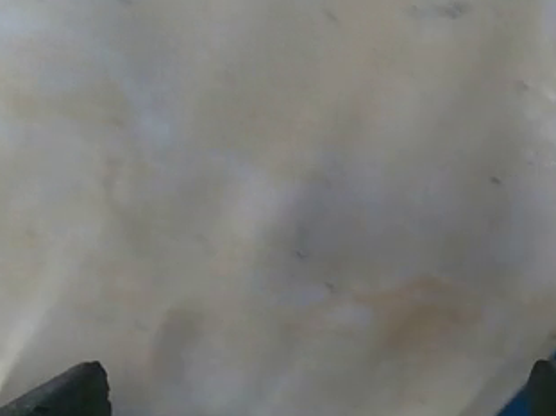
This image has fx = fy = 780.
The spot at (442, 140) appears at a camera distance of 14.6 cm.
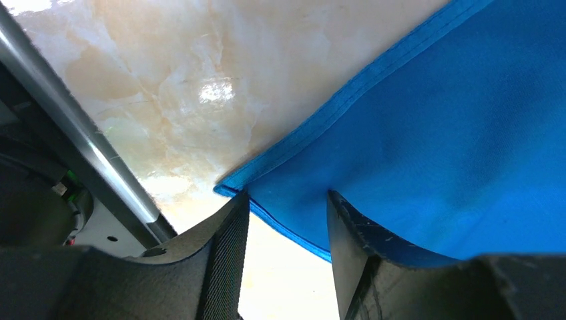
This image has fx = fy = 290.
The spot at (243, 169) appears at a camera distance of 14.1 cm.
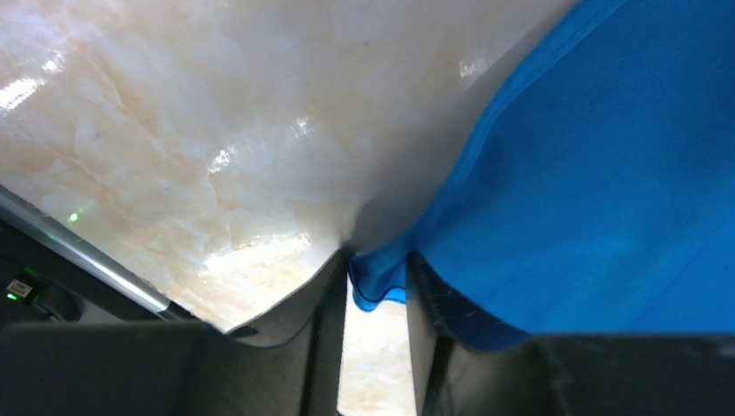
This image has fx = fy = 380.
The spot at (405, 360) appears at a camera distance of 22.1 cm.
